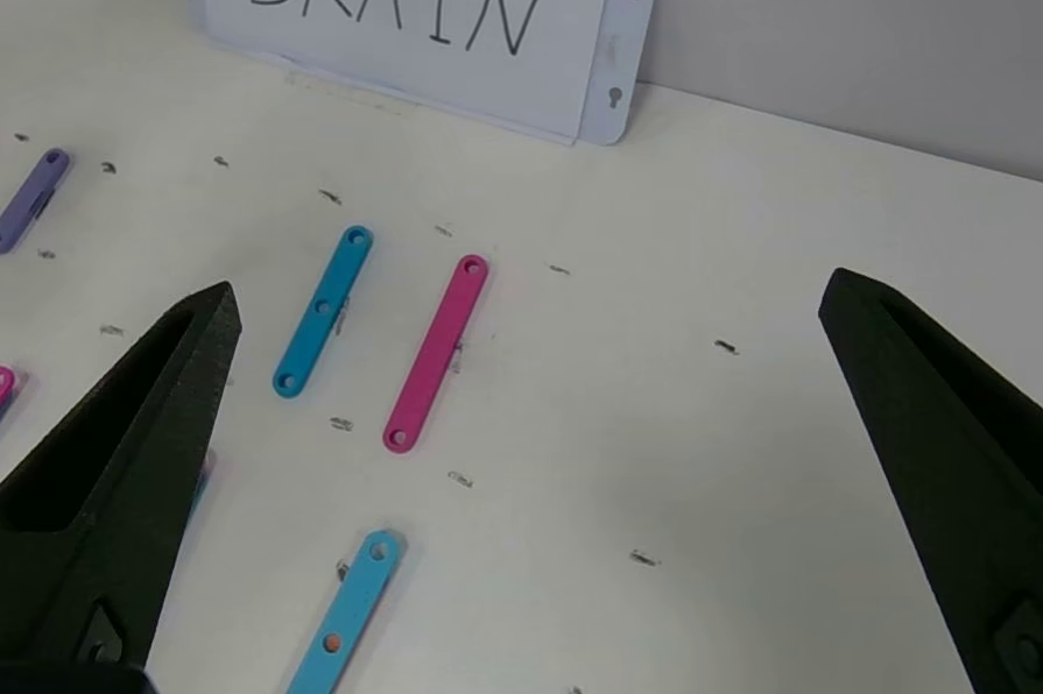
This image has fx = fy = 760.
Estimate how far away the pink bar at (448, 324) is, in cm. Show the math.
True span ~ 12.9 cm
Edges: (393, 451), (478, 256)
Apparent span = sqrt((478 - 393)**2 + (451 - 256)**2) = 213 px
Distance from the camera = focal length * true span / apparent span = 760 * 12.9 / 213 = 46.0 cm
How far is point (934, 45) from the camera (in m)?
0.402
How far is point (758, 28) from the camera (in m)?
0.436
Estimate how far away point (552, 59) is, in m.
0.470
